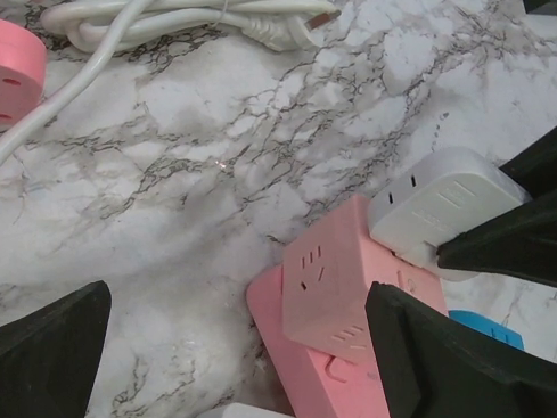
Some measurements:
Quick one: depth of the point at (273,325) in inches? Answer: 9.6 inches
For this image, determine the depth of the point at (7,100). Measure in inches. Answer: 6.7 inches
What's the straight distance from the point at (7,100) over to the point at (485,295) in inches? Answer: 15.2 inches
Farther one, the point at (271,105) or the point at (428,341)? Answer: The point at (271,105)
